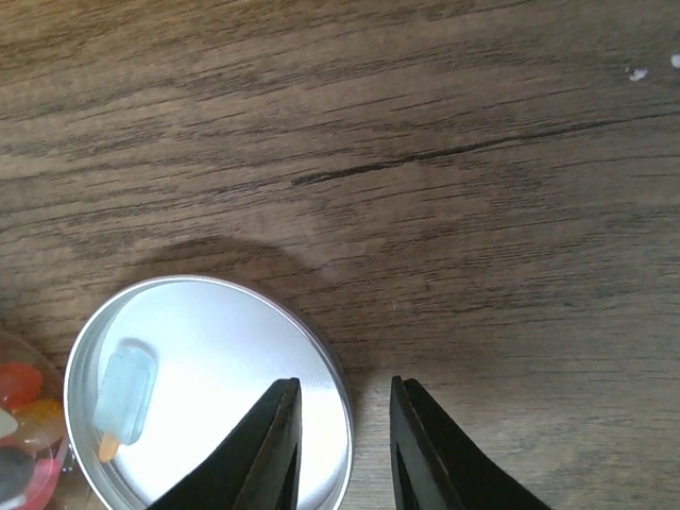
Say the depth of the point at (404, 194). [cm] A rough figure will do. 10
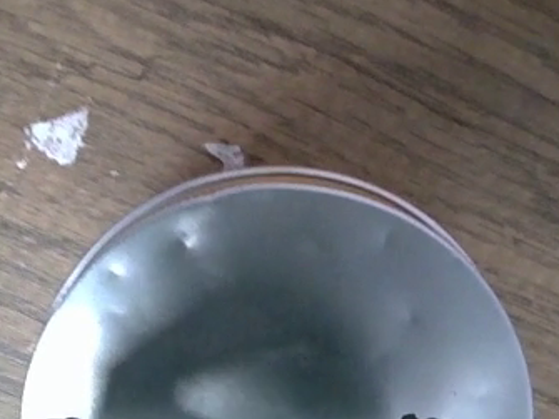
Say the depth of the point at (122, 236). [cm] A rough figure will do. 10
